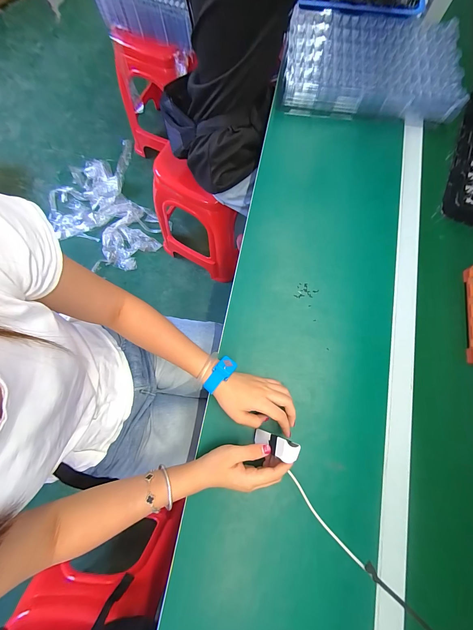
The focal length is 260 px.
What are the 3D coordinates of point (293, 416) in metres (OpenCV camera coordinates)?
(0.088, 0.156, 0.402)

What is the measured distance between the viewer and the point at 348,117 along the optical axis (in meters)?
0.574

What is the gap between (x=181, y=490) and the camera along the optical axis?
36.7 cm

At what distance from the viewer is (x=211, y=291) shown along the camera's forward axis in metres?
1.190

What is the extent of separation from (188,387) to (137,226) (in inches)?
37.72

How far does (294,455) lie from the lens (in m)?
0.348

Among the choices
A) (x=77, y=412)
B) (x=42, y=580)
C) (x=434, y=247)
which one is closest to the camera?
(x=77, y=412)

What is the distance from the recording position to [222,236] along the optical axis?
1.023 m

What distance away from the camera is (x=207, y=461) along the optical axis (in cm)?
37.0

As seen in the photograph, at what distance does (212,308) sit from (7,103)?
154.8 cm

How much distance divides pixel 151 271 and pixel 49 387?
1033mm

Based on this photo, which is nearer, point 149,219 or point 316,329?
point 316,329

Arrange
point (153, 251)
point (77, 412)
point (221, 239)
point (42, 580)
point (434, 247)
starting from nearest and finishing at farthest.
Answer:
point (77, 412) → point (434, 247) → point (42, 580) → point (221, 239) → point (153, 251)

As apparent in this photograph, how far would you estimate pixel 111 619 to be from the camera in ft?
1.794

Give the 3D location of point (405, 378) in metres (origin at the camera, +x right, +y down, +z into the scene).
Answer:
(0.291, 0.108, 0.448)

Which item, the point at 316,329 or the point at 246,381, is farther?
the point at 316,329

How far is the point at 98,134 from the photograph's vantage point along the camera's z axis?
1.323 metres

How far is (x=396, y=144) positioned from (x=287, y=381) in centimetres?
56.6

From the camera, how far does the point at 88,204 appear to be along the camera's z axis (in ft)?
4.072

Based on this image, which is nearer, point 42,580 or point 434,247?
point 434,247

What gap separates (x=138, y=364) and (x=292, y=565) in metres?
0.400

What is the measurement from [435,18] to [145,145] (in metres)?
1.118

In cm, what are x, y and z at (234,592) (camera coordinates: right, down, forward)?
(-0.3, 39.6, 37.1)
